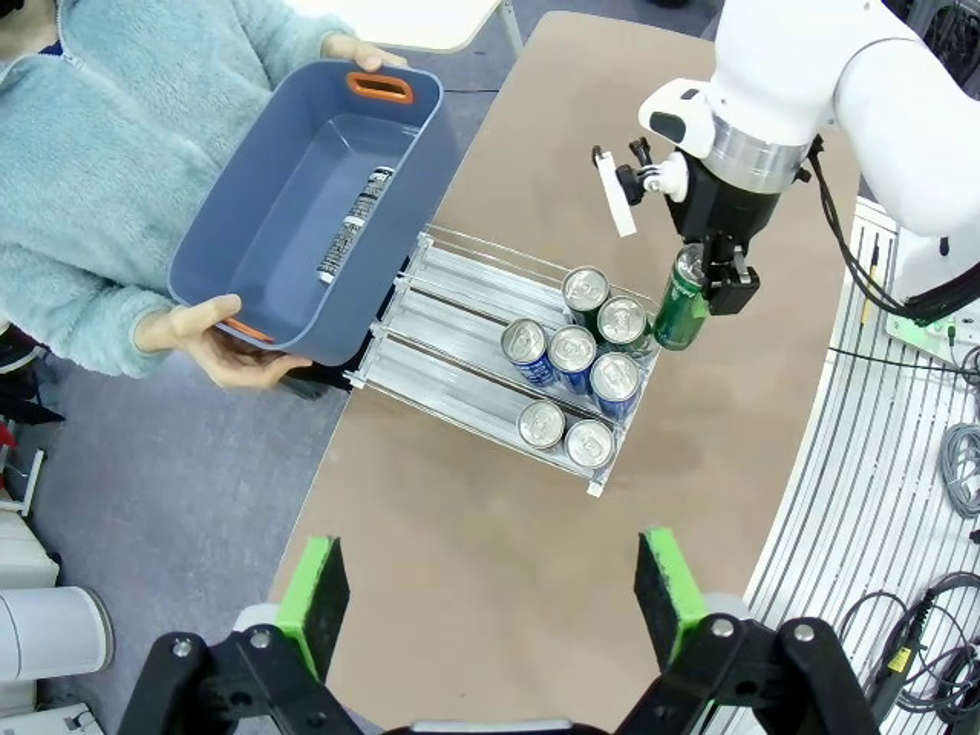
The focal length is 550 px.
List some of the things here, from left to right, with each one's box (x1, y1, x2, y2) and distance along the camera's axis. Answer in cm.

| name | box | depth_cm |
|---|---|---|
| metal rack | [348, 227, 632, 496] | 75.6 |
| blue silver can | [501, 318, 557, 387] | 58.6 |
| blue silver can | [548, 325, 597, 395] | 56.9 |
| blue silver can | [591, 352, 642, 420] | 55.2 |

